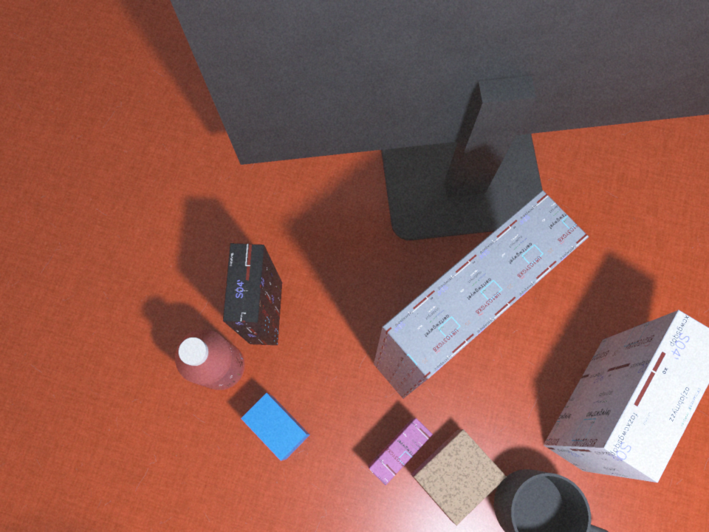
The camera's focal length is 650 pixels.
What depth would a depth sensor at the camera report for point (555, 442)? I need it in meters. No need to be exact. 0.80 meters.
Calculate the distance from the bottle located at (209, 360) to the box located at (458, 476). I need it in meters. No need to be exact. 0.33 meters.
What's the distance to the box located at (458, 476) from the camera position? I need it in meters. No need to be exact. 0.79 meters.
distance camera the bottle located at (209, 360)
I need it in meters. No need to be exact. 0.74 meters.
